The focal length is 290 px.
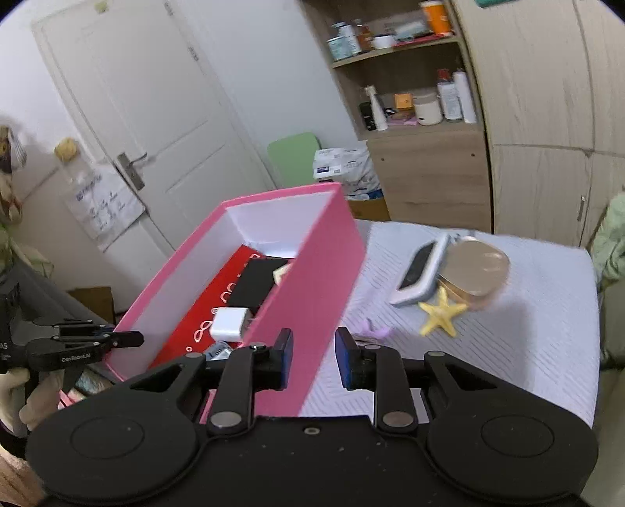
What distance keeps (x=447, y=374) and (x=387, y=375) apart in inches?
0.71

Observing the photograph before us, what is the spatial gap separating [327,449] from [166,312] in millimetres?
352

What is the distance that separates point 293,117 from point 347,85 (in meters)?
0.590

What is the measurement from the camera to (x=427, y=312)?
0.275 meters

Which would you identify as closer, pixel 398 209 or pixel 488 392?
pixel 488 392

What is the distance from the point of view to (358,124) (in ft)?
3.394

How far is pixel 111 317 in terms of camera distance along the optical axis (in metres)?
0.980

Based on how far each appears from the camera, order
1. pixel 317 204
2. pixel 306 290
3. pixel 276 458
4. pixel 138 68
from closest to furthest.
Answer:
pixel 276 458 → pixel 306 290 → pixel 317 204 → pixel 138 68

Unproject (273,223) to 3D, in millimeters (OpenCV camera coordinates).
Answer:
(-54, -67, 411)

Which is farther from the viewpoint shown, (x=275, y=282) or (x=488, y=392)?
(x=275, y=282)

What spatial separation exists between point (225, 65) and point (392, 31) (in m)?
1.015

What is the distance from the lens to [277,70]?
124.9 cm

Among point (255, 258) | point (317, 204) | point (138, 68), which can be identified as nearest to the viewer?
point (317, 204)

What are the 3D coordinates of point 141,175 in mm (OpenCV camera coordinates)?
(-802, -448, 1158)

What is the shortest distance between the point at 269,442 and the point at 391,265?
1.056 ft

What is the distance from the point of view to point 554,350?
0.621 feet

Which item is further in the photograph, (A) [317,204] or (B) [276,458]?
(A) [317,204]

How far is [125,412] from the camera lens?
5.2 cm

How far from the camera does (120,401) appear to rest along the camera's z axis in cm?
5.5

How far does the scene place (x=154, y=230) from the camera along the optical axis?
1.253 metres

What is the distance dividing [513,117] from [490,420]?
3.129 feet

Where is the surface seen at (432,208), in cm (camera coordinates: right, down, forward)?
(49.1, -24.9, 109.0)

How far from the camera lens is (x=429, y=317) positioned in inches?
10.73
